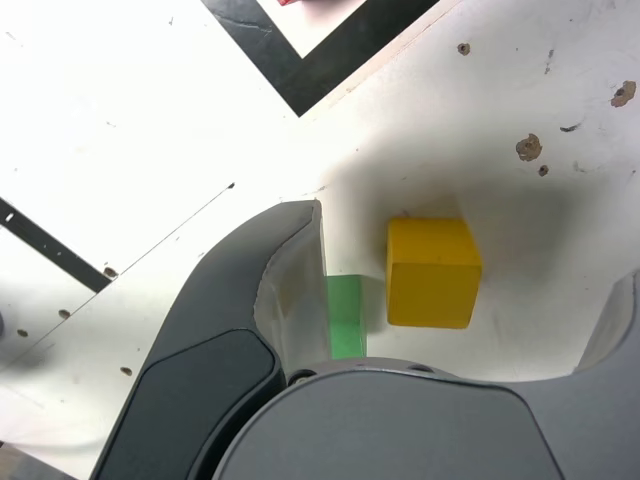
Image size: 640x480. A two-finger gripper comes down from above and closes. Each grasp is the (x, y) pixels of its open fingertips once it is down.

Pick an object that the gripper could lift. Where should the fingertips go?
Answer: [[366, 256], [485, 262]]

